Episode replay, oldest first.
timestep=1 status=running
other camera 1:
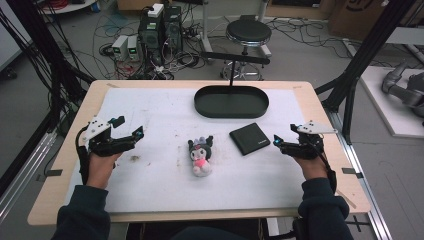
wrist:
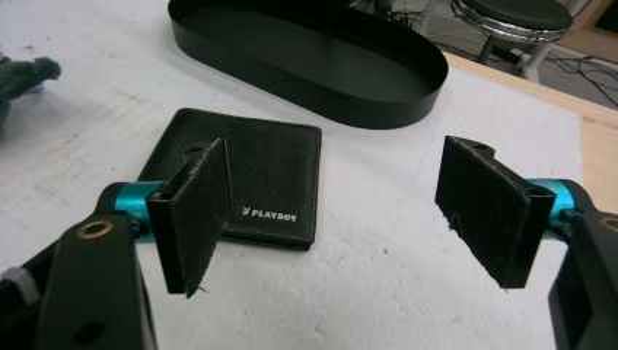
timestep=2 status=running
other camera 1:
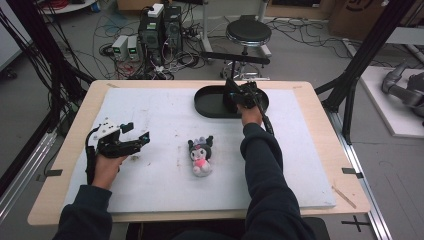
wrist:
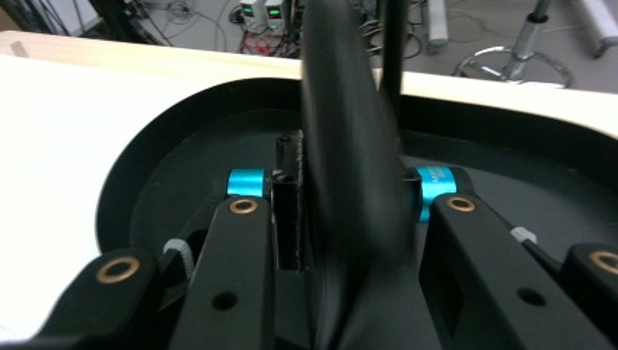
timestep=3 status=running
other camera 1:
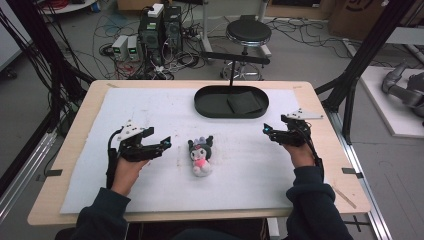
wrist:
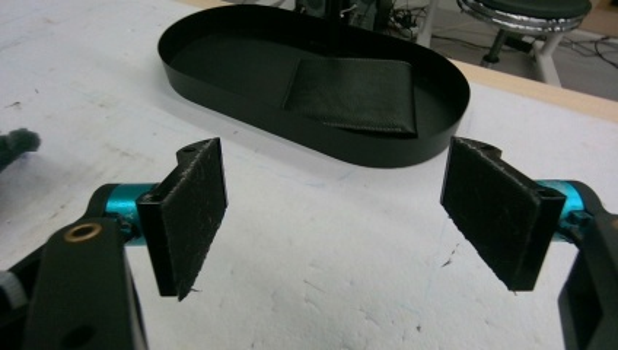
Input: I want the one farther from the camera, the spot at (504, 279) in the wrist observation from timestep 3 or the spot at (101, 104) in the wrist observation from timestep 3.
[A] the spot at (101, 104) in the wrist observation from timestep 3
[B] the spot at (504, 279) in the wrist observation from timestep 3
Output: A
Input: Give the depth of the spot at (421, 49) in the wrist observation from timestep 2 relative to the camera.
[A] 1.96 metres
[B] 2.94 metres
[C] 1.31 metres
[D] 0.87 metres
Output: C
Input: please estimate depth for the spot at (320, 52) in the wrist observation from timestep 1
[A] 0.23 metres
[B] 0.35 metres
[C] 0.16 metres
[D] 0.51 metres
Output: B
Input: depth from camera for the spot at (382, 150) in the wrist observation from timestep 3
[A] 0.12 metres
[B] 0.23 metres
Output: B
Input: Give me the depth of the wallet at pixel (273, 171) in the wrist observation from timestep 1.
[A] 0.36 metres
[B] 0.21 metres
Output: B
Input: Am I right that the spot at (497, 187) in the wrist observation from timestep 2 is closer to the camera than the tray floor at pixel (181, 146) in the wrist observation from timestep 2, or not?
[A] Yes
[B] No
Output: A
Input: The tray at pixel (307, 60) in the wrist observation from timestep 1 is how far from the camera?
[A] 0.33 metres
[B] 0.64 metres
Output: A
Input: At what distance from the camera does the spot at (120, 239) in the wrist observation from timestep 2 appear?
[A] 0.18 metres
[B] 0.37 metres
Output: A
